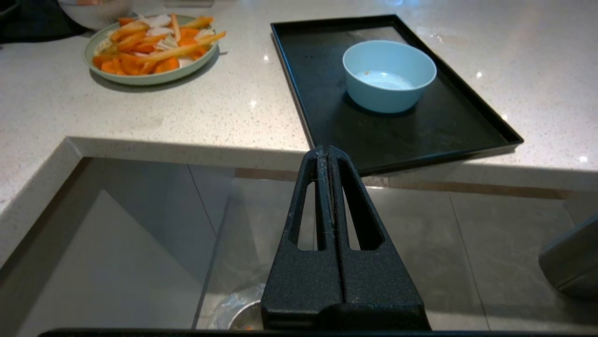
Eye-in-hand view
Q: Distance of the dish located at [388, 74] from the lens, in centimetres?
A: 44.8
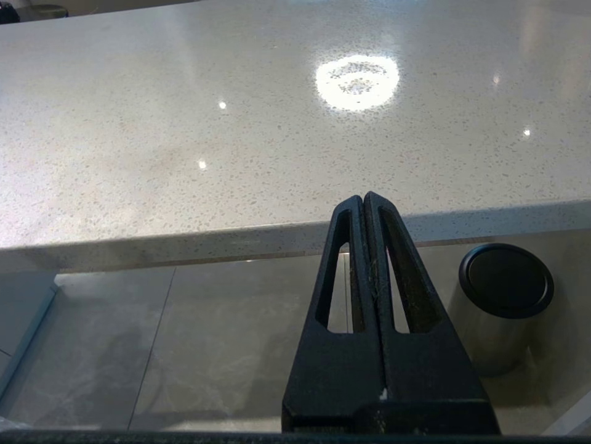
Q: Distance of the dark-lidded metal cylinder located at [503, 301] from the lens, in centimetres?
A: 80.7
